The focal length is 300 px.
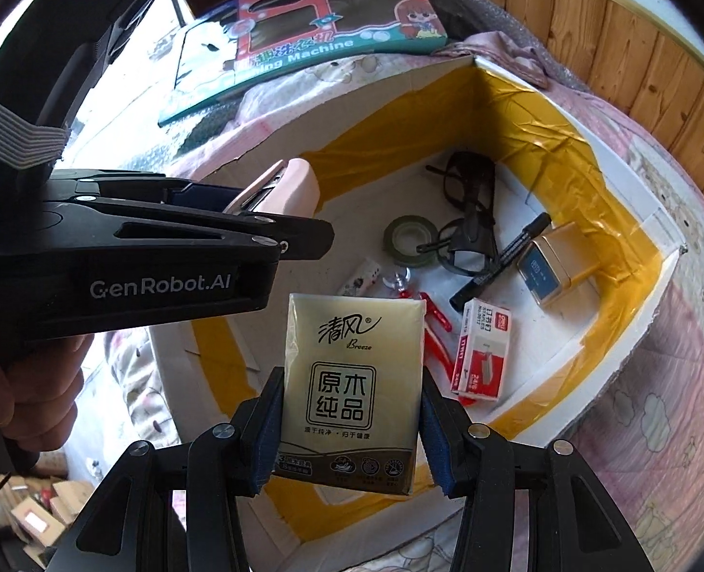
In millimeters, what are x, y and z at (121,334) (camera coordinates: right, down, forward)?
(-277, 56, 275)

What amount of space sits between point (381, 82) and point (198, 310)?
0.658 ft

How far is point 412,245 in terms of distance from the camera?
253mm

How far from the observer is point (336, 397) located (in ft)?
0.321

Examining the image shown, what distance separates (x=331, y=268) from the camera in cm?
26.0

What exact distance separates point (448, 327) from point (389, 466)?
0.474 ft

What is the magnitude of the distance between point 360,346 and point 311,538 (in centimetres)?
12.4

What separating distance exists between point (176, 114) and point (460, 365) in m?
0.525

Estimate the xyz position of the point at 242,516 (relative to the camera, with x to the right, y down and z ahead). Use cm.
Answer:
(-4.9, 10.3, 9.7)

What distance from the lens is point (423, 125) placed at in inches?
9.16

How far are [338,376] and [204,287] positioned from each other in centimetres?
5.8

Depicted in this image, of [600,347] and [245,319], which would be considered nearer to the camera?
[600,347]

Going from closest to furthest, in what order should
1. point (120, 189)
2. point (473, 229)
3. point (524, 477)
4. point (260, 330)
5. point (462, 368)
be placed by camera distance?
point (524, 477) < point (120, 189) < point (462, 368) < point (473, 229) < point (260, 330)

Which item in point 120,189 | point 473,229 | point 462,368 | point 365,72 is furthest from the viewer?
point 365,72

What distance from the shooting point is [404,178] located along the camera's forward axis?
0.279m

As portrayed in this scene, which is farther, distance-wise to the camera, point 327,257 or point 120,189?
point 327,257

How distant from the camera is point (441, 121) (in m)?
0.237

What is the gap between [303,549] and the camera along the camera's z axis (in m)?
0.110

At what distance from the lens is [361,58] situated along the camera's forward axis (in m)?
0.324

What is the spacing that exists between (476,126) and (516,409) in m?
0.252

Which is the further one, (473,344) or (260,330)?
(260,330)

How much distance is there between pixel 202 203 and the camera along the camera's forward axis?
0.438 ft

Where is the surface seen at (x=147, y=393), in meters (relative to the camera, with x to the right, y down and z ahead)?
(-0.211, 0.109, 0.238)
